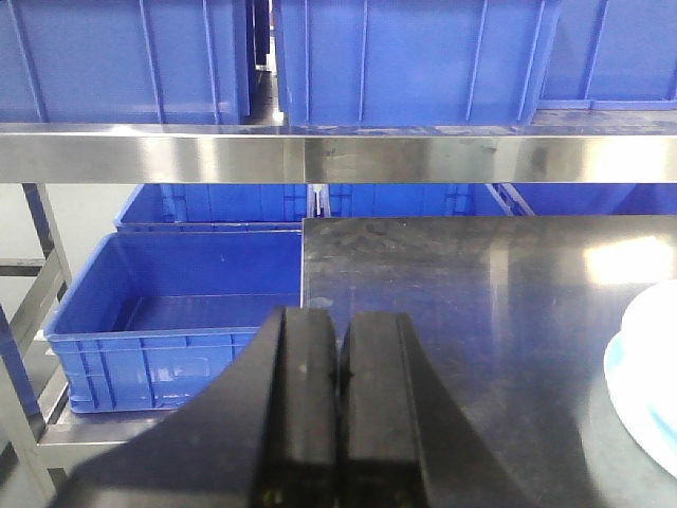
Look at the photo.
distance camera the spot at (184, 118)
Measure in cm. I'd say 62.5 centimetres.
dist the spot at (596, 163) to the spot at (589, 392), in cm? approx 31.7 centimetres
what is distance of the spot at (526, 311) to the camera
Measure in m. About 0.473 metres from the camera.
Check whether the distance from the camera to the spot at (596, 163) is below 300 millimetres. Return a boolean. false
